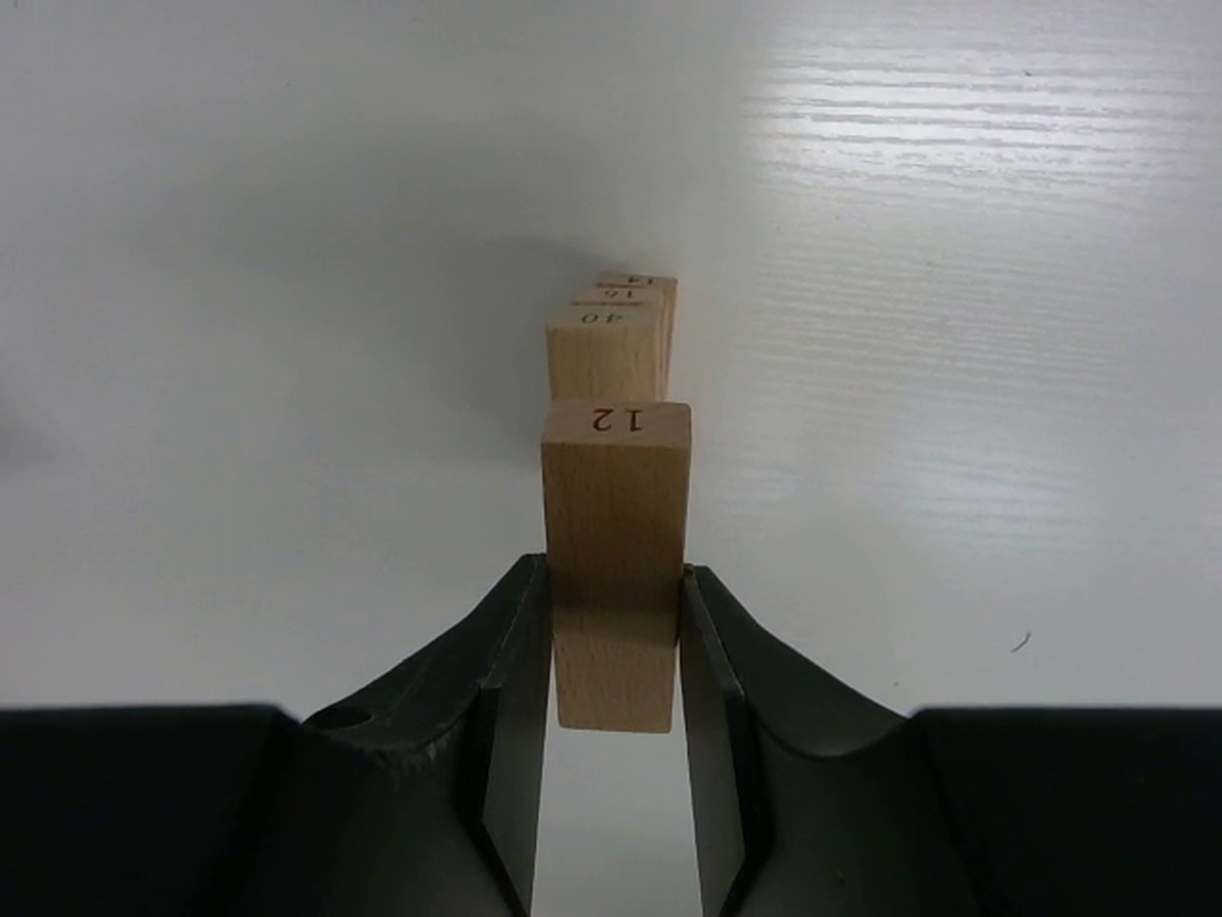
In distance from the camera, the wood block at [613, 281] compared with the wooden block at [617, 457] is farther.
The answer for where the wood block at [613, 281] is vertically in the image relative to the wooden block at [617, 457] is up.
